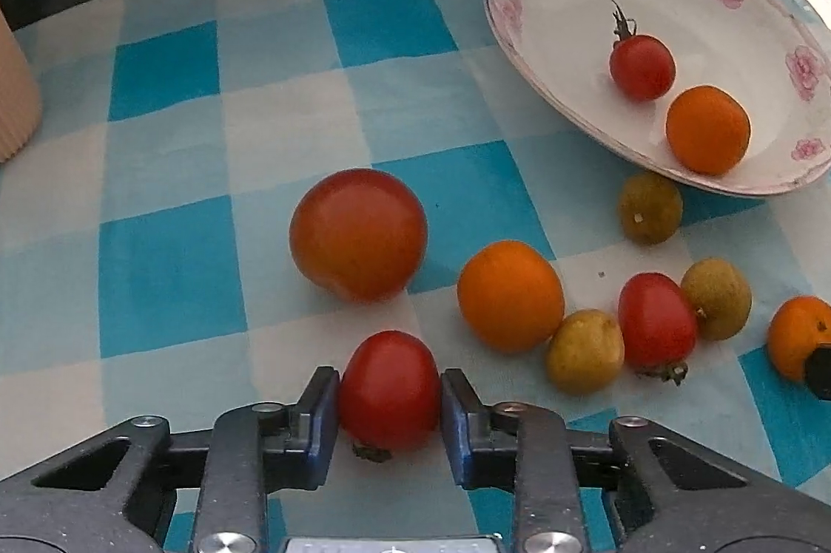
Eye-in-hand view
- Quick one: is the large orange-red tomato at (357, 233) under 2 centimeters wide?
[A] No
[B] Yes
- [A]
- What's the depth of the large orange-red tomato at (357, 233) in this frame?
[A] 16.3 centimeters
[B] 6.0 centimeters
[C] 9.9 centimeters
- [A]
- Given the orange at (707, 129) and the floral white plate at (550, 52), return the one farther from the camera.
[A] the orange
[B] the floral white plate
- [B]
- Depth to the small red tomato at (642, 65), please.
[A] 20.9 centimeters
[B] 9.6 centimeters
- [A]
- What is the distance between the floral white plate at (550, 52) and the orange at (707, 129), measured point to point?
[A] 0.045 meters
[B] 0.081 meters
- [B]
